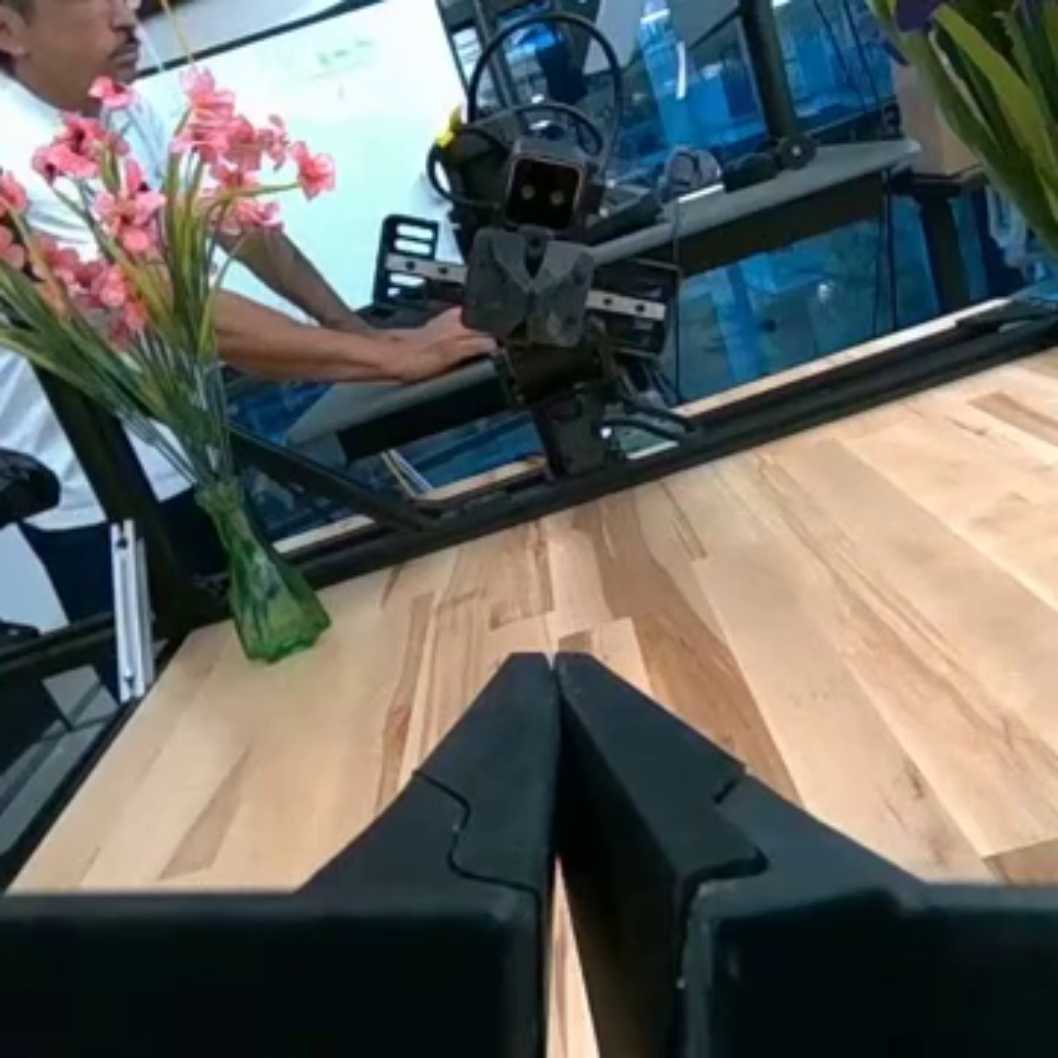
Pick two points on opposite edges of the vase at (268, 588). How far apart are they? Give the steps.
Real span ≈ 12.7 cm
Endpoints: (226, 483), (293, 650)
Apparent span = sqrt((293 - 226)^2 + (650 - 483)^2) = 180 px
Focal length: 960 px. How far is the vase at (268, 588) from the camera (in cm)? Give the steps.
Depth = focal length * real span / apparent span = 960 * 12.7 / 180 = 67.7 cm
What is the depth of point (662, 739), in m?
0.082
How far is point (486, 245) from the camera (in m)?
0.552
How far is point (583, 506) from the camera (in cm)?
75.4
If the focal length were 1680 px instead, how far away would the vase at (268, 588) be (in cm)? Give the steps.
Depth = focal length * real span / apparent span = 1680 * 12.7 / 180 = 118.5 cm
